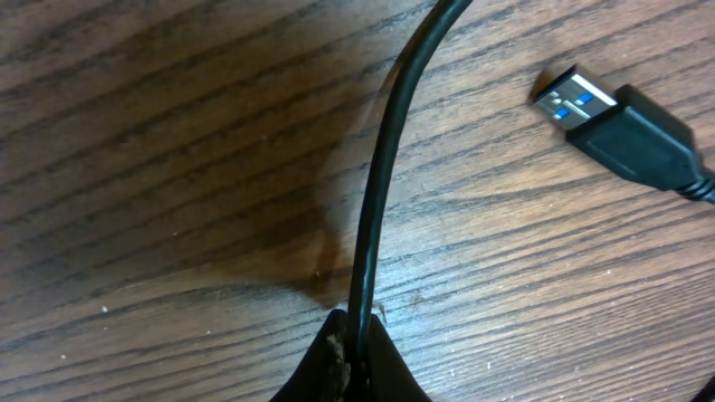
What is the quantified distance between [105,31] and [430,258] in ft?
0.301

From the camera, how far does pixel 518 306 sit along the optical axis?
114 millimetres

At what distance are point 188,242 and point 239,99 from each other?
3.8cm

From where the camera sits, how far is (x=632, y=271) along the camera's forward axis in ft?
0.377

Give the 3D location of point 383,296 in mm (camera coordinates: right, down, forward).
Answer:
(7, 27, 105)

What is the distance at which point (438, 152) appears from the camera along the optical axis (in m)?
0.091

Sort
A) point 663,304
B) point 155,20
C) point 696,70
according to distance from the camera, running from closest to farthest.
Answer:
point 155,20, point 696,70, point 663,304

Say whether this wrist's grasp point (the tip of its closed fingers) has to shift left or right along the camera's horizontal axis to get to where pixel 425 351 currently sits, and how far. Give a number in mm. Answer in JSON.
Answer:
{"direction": "right", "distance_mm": 22}

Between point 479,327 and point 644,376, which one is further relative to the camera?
point 644,376

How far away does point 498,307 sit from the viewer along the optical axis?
11.3cm

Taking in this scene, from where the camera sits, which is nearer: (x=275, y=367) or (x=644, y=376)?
(x=275, y=367)

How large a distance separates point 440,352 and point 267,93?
9.4 centimetres

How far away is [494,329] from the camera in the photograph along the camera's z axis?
0.382ft

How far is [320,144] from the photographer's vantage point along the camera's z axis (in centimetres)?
8.5

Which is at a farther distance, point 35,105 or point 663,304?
point 663,304

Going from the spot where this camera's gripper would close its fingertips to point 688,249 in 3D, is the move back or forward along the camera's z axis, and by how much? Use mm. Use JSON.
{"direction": "forward", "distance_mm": 19}

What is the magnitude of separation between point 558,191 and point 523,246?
18 mm

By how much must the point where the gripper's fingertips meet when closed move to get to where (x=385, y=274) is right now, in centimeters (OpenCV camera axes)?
(0.9, -1.3, 0.7)

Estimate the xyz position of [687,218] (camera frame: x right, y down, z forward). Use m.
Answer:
(0.100, 0.005, 0.110)

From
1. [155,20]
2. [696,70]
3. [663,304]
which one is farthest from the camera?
[663,304]

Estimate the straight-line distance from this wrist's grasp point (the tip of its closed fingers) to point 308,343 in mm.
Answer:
21

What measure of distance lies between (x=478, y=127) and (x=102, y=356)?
119 mm

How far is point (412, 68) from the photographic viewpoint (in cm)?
7.8

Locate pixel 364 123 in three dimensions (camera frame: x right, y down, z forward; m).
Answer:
(0.001, -0.018, 0.085)

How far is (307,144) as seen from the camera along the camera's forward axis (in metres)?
0.085

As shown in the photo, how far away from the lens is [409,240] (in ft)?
0.325

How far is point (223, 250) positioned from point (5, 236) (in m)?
0.049
